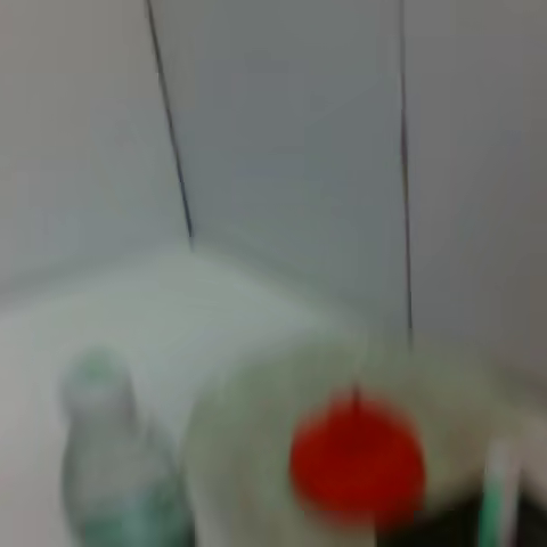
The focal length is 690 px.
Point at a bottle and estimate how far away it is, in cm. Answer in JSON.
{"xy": [123, 495], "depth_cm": 32.3}
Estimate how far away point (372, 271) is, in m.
0.644
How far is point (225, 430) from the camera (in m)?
0.506
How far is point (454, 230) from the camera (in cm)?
54.1
